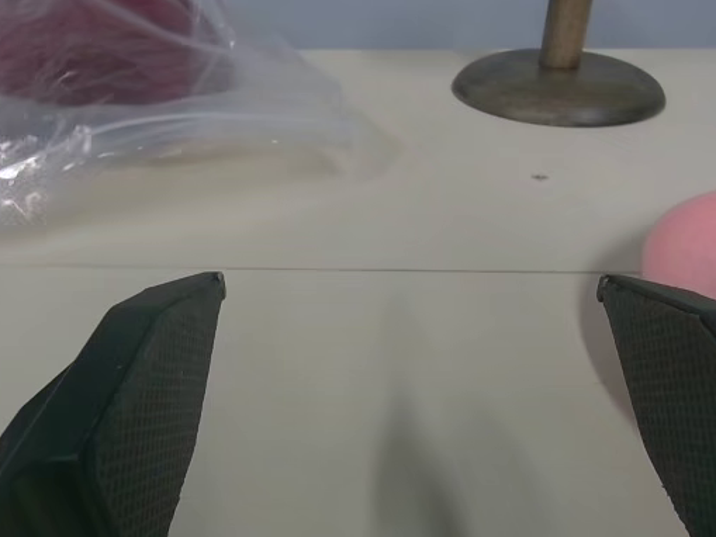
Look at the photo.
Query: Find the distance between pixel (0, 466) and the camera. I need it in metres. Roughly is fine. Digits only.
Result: 0.06
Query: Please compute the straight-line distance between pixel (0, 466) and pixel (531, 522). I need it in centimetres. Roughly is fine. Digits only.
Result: 13
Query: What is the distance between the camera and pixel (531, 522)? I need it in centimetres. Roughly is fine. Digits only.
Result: 15
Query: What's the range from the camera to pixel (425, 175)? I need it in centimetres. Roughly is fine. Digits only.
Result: 32
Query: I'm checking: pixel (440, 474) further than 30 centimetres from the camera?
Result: No.
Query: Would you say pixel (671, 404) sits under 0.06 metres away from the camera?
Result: No.
